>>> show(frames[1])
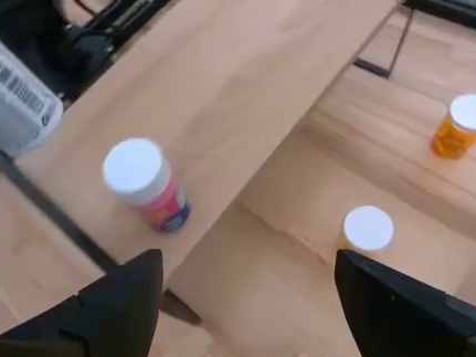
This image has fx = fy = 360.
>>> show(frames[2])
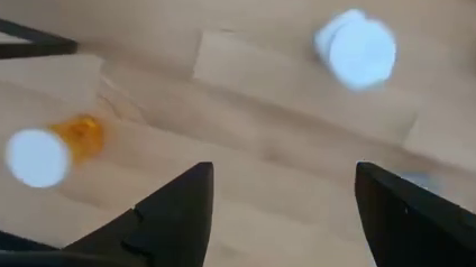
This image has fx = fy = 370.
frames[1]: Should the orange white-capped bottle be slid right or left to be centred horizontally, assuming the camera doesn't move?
Left.
